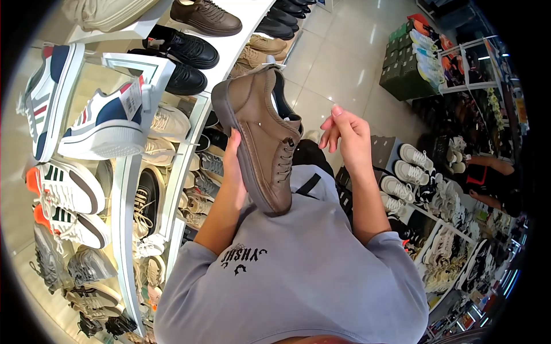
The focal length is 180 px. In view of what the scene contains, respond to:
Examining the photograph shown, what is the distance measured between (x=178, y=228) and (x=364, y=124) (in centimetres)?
92.3

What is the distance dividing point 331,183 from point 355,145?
34.6 cm

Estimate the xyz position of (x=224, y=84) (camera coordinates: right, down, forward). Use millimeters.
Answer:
(-65, -146, 248)

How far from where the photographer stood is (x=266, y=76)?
0.228 meters

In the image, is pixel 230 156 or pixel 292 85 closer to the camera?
pixel 230 156

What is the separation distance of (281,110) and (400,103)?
5.869 ft

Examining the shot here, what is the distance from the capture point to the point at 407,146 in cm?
78.2

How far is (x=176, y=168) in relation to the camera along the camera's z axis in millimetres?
566

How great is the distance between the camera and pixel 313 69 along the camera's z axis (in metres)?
1.268

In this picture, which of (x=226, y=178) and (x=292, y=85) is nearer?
(x=226, y=178)

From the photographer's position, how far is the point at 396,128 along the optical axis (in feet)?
4.423

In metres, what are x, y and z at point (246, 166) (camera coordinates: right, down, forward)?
(-0.034, -0.016, 0.306)

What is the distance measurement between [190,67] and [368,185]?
0.555m

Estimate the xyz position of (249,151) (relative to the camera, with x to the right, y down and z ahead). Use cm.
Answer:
(-2.7, -4.1, 29.4)

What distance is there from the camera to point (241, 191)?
13.17 inches

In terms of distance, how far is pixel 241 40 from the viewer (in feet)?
1.556

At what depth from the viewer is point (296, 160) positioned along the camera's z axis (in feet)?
2.945

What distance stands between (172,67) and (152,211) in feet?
1.640

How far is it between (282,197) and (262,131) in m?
0.129

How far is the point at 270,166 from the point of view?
11.31 inches
